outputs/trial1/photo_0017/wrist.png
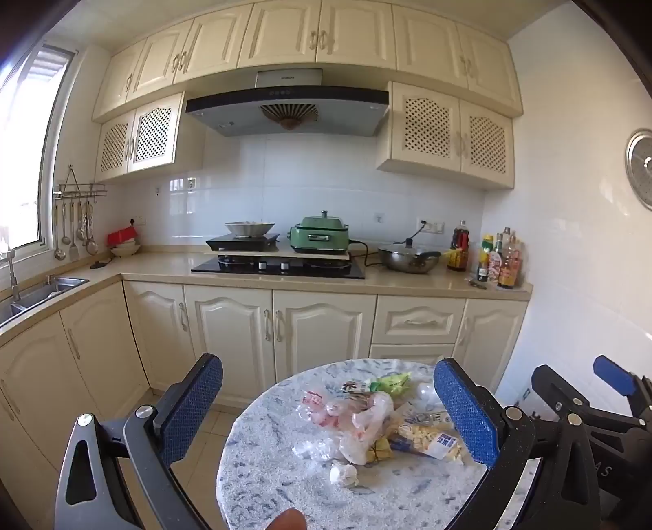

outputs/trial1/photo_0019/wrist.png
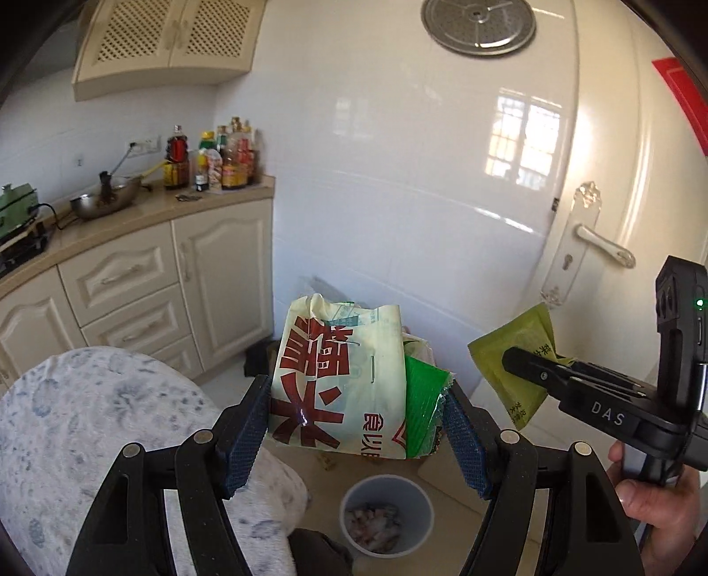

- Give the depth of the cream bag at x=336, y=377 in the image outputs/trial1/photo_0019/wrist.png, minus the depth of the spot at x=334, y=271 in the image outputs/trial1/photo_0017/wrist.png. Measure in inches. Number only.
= -38.9
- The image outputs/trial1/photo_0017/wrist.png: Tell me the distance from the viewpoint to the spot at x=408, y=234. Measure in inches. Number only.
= 57.6
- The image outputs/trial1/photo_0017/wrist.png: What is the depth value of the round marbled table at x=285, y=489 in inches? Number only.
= 10.2
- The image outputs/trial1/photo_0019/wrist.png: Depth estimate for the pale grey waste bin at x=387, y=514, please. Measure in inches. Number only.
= 27.5
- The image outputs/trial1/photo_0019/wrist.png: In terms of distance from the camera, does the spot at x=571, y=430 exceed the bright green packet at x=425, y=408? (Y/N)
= Y
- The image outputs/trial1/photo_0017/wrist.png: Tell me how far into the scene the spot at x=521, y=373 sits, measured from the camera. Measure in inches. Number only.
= 38.3
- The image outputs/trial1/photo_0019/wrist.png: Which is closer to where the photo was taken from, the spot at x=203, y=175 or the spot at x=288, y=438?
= spot at x=288, y=438
